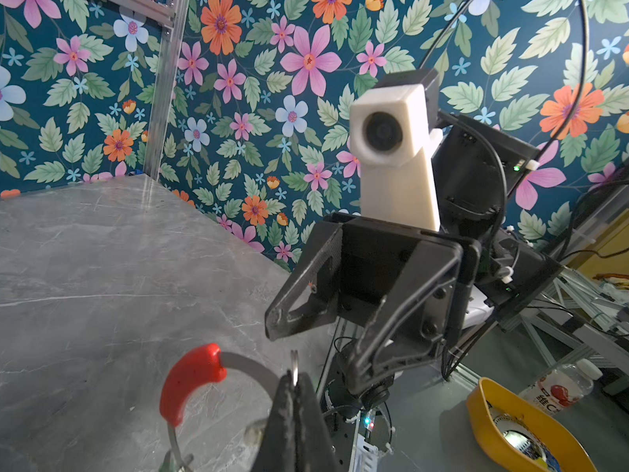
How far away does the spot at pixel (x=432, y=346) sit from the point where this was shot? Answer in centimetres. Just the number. 15.0
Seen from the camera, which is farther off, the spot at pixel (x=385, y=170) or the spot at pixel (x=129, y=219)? spot at pixel (x=129, y=219)
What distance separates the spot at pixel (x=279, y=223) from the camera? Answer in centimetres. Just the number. 76.7
